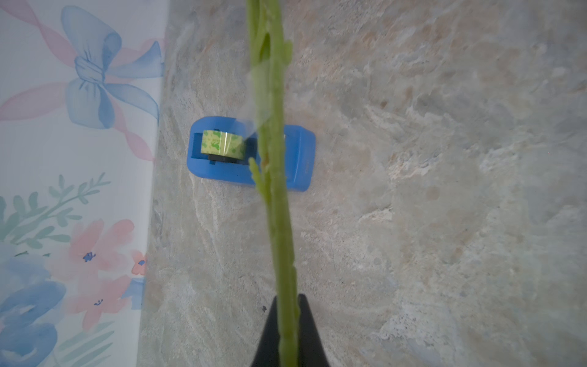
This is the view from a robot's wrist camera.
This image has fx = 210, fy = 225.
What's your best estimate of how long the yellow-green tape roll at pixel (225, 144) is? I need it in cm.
Approximately 3.5 centimetres
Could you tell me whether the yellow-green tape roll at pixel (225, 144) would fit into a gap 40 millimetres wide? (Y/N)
Y
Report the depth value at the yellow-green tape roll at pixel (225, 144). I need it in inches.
Approximately 6.6 inches
